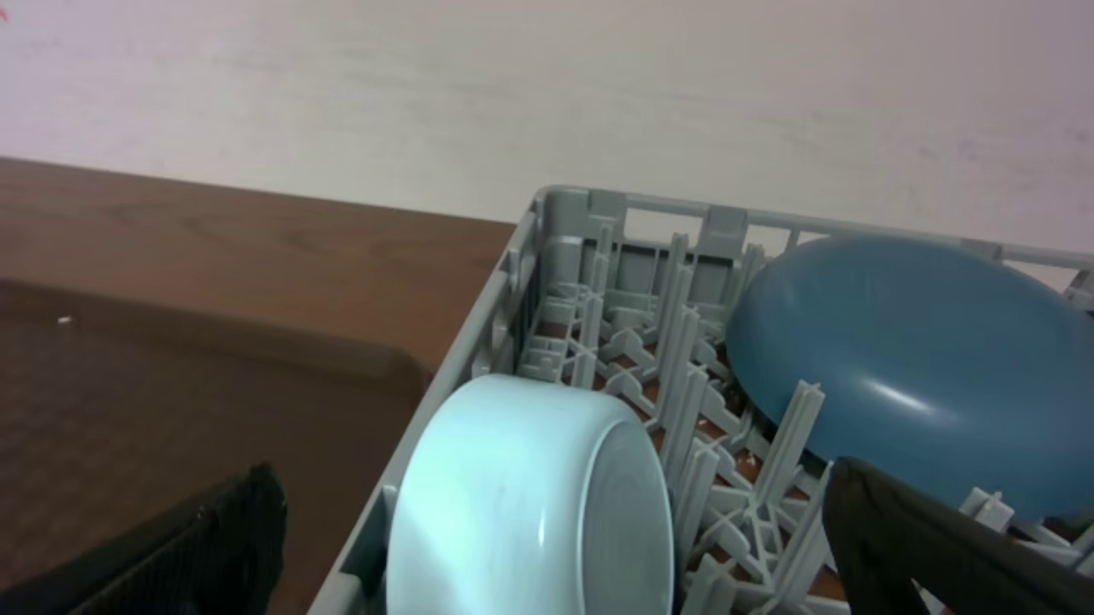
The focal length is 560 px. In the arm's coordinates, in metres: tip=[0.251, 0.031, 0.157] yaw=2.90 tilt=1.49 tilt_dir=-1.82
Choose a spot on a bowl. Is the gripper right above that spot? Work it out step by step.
Bowl: at (532, 511)
Spot straight below the gripper: below the image
Offset right in the image: about 0.000 m
Offset up in the image: about 0.034 m
Image right, in the arm's axes = (cos(yaw), sin(yaw)) = (cos(2.90), sin(2.90)) = (-0.971, 0.239)
Image up, in the arm's axes = (-sin(yaw), cos(yaw)) = (-0.239, -0.971)
Move = offset right * image right + offset up * image up = 0.000 * (-0.971, 0.239) + 0.034 * (-0.239, -0.971) = (-0.008, -0.033) m
Target = tip + move = (0.251, 0.031) + (-0.008, -0.033) = (0.243, -0.002) m
Length of the move = sqrt((-0.008)^2 + (-0.033)^2) = 0.034 m
Lined up (within 0.02 m)? 0.034 >= 0.02, so no
